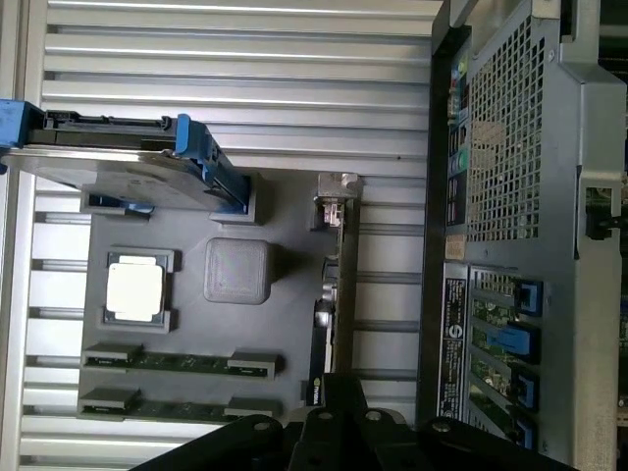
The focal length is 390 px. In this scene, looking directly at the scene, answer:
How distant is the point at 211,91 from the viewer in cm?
32.5

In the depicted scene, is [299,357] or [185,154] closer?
[185,154]

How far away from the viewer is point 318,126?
324mm

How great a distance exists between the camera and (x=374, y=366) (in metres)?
0.316

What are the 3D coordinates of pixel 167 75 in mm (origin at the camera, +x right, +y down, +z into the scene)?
(-124, -141, 326)

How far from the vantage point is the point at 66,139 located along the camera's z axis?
0.163 metres

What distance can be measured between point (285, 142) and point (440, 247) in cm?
15.2

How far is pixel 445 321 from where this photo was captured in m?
0.297

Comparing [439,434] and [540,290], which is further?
[540,290]

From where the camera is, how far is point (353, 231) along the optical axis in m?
0.306

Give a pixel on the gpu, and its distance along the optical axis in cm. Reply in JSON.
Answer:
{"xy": [335, 285], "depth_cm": 24.0}

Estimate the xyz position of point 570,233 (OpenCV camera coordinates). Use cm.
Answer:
(10.2, -0.3, 15.1)

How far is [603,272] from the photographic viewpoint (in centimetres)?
14.5

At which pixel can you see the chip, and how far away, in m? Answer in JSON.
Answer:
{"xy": [135, 291], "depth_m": 0.297}

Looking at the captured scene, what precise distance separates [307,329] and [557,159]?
213 mm

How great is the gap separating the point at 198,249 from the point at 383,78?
0.209 metres

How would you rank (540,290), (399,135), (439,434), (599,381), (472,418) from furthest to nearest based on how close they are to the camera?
(399,135)
(472,418)
(540,290)
(599,381)
(439,434)

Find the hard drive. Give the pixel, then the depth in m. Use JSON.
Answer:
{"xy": [127, 156], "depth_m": 0.166}

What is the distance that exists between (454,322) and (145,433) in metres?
0.264

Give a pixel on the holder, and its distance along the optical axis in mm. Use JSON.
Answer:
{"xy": [195, 231], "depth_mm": 314}

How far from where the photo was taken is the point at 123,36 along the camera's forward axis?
328mm
